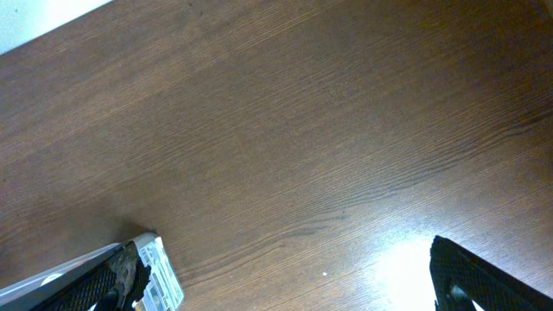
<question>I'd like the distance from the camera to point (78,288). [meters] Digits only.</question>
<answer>0.064</answer>
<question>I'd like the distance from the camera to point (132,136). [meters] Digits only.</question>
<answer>0.397</answer>
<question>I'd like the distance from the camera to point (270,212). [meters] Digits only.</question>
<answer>0.393</answer>
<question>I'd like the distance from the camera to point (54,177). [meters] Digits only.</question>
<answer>0.399</answer>
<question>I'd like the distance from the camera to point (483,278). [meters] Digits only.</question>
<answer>0.068</answer>
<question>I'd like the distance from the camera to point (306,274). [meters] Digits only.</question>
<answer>0.392</answer>
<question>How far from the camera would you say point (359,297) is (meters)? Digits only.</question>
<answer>0.390</answer>
